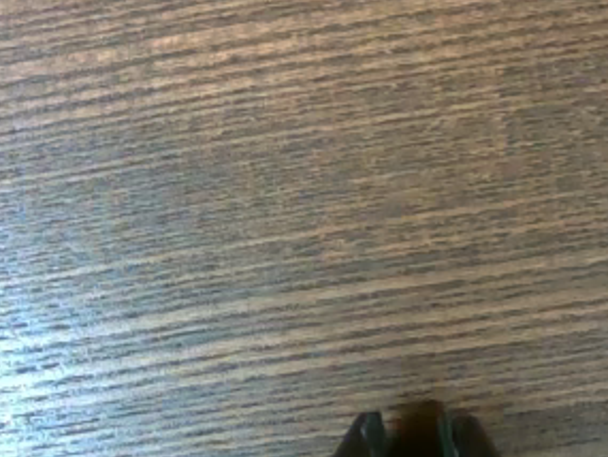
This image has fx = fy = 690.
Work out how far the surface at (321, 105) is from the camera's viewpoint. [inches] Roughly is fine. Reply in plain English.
In camera coordinates, the surface at (321, 105) has a depth of 4 inches.

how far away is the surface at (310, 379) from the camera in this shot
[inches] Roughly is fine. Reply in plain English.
The distance from the camera to the surface at (310, 379) is 4 inches.

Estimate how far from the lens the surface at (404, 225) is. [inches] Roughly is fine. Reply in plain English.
The camera's distance to the surface at (404, 225) comes out to 4 inches.

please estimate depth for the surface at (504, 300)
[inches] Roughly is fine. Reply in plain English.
Along the camera's viewing axis, the surface at (504, 300) is 4 inches out.

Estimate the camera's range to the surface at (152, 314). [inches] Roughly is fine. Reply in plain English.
The camera's distance to the surface at (152, 314) comes out to 4 inches.

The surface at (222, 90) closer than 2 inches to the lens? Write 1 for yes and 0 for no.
0

